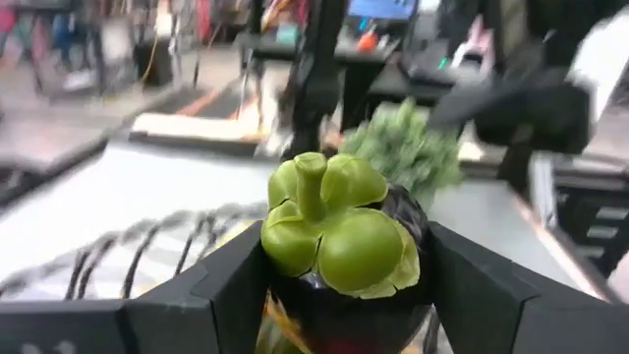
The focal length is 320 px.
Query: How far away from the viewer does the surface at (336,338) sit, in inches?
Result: 3.3 in.
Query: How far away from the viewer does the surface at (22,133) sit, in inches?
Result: 100.8 in.
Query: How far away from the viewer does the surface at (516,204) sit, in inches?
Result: 19.2 in.
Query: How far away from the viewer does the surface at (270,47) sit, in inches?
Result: 37.1 in.
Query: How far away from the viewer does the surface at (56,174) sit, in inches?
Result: 18.8 in.
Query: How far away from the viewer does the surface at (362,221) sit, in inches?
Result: 3.1 in.
